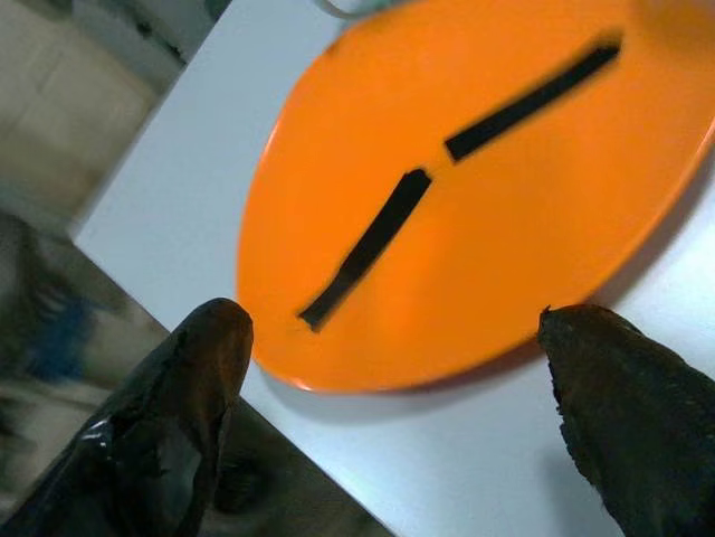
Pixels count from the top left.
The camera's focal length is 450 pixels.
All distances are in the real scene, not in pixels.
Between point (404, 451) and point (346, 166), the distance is 0.149 metres.
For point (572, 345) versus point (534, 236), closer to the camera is point (572, 345).
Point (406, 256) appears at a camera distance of 0.192 metres.
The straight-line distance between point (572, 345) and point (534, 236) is 0.073 metres.
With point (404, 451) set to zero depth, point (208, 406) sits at -0.084 metres.
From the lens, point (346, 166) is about 0.246 metres away.
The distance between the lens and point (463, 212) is 0.182 metres.
